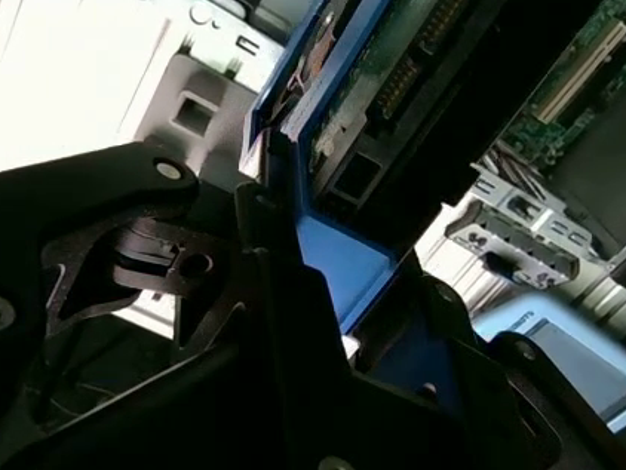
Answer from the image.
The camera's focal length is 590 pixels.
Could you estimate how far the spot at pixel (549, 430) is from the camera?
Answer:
0.110 metres.
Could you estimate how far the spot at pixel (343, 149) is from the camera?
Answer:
0.132 metres.
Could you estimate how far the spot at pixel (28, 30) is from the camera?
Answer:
0.442 metres.
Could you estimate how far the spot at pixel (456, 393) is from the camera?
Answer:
0.094 metres.
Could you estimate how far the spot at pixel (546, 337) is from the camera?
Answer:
0.570 metres.
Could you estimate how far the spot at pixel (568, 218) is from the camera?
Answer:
0.341 metres.
